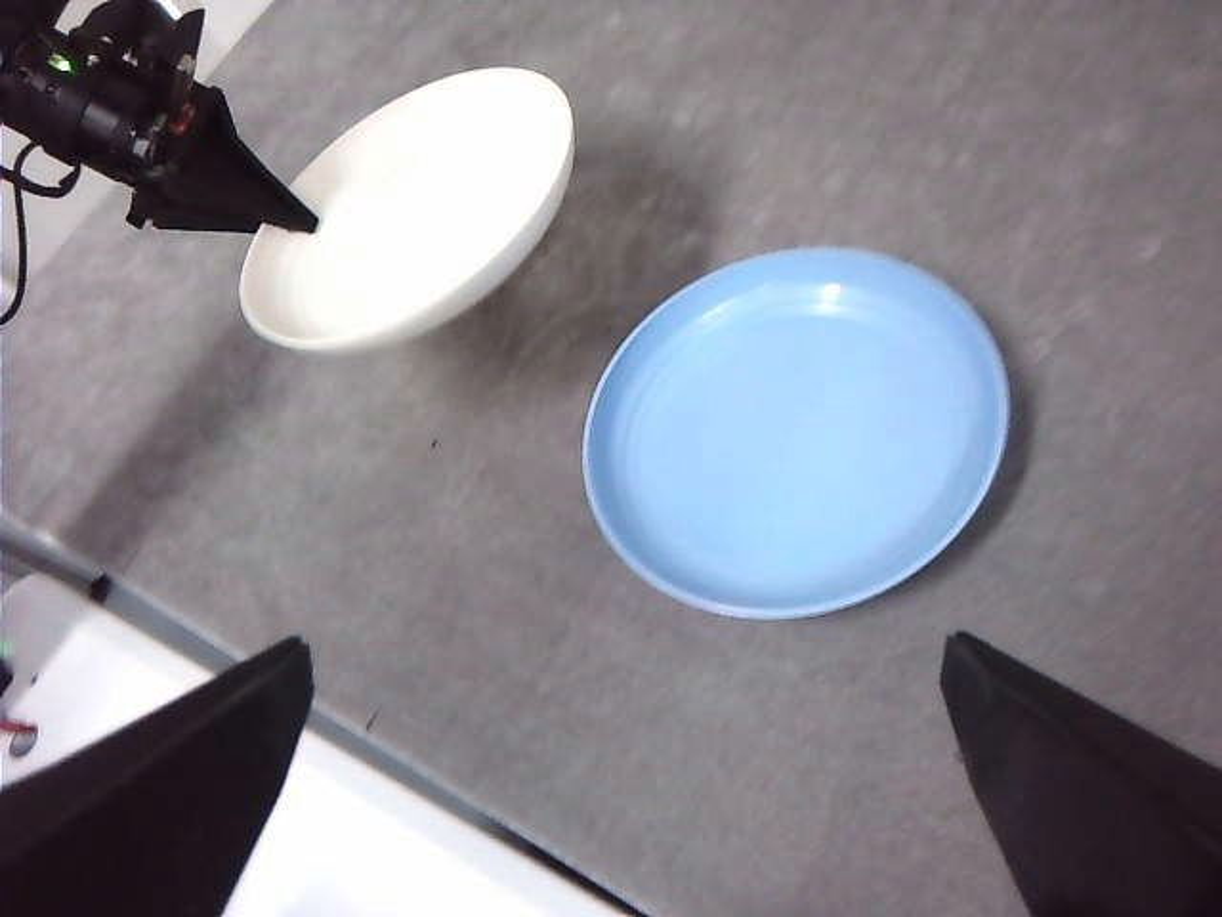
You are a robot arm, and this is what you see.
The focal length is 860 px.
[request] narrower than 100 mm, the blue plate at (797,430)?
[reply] No.
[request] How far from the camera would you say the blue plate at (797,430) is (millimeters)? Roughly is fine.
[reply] 423 mm.
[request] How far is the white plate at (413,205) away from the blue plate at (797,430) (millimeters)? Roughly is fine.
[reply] 245 mm.
